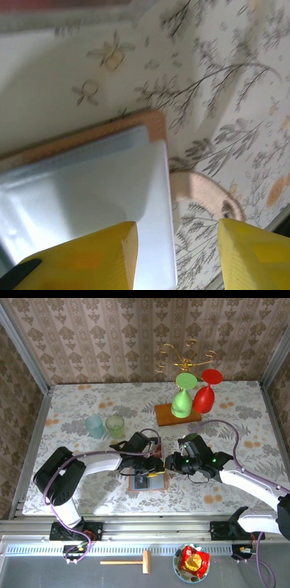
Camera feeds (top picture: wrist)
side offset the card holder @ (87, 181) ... Left: 3.4 cm
